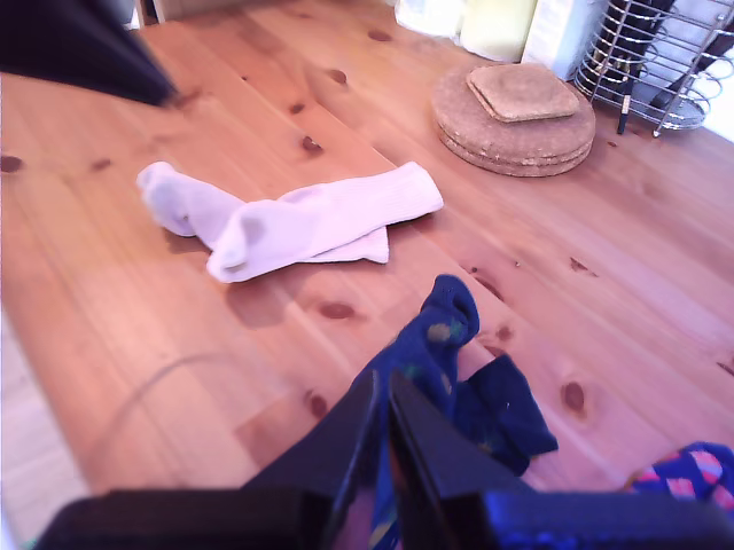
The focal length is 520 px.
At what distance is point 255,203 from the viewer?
0.401m

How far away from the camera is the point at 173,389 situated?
0.358m

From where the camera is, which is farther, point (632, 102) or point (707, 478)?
point (632, 102)

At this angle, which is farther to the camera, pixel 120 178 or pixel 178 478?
pixel 120 178

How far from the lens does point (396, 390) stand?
4.61 inches

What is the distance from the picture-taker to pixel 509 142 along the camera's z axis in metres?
0.535

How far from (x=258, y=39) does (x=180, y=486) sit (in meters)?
0.589

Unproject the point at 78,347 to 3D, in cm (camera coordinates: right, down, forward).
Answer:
(-21.2, 5.0, 37.3)

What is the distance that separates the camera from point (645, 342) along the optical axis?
1.368ft

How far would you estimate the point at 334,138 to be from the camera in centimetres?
56.6

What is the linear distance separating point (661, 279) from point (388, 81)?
392 millimetres

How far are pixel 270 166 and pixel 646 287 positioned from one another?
0.371 meters

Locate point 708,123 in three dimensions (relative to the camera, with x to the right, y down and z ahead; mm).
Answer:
(408, -189, 636)

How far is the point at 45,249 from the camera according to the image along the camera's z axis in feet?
1.412

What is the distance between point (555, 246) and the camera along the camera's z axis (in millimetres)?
483

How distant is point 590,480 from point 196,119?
507 millimetres

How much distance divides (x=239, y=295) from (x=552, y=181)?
1.127 ft

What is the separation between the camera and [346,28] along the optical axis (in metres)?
0.742

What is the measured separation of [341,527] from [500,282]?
385 mm

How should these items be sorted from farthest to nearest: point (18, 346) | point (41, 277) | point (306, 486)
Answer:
point (41, 277) > point (18, 346) > point (306, 486)

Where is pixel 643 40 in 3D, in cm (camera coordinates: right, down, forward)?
(30.4, -26.8, 58.8)

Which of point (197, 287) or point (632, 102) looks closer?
point (197, 287)

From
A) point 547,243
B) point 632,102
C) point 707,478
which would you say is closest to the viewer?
point 707,478
